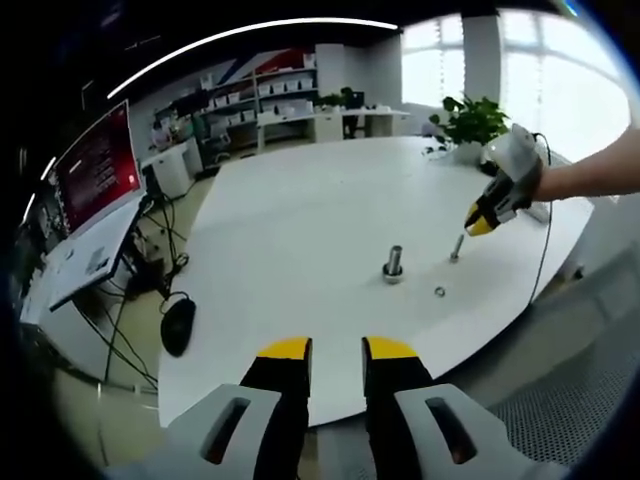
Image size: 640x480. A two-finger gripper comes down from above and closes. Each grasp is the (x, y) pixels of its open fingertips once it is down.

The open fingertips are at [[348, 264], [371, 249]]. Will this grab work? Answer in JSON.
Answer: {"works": false, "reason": "misses"}

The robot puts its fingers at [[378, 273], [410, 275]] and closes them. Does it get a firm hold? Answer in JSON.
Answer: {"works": false, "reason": "misses"}

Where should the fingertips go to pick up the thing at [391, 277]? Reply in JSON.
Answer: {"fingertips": [[384, 251], [404, 275]]}

